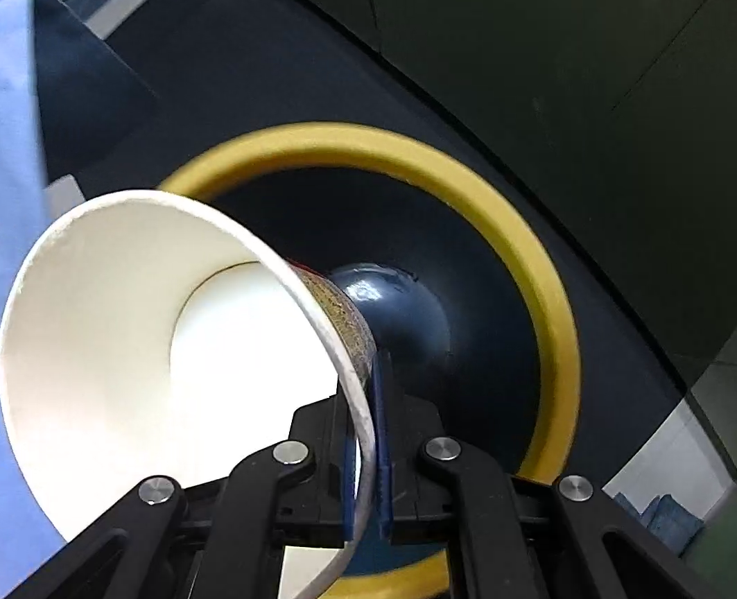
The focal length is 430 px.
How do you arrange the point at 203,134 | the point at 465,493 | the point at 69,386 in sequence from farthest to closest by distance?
the point at 203,134 > the point at 69,386 > the point at 465,493

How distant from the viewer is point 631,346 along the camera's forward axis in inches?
30.44

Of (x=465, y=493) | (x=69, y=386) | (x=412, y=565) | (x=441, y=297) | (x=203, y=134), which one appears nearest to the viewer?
(x=465, y=493)

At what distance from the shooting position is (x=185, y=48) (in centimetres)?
89.8

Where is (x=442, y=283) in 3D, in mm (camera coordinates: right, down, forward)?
(35, -8, 201)

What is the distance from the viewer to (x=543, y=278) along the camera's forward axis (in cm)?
16.8

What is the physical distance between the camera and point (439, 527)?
0.222 feet

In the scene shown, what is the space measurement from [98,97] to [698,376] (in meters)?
0.989

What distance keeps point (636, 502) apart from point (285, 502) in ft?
3.442

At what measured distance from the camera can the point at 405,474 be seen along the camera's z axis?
0.251 feet

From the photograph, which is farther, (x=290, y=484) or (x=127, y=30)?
(x=127, y=30)

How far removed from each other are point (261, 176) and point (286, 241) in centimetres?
3.6

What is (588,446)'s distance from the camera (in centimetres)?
78.6

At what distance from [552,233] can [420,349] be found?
27.22 inches

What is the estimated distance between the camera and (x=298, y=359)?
0.535ft

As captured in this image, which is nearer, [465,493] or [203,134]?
[465,493]

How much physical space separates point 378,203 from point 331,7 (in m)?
0.775

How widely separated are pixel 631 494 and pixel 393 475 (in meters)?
1.014

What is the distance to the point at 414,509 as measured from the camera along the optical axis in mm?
69

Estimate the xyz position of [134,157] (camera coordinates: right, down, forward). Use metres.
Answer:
(-0.579, -0.342, 0.903)

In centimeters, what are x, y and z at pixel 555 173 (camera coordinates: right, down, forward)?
(27.9, -18.2, 57.2)

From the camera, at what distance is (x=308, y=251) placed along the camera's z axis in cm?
21.0
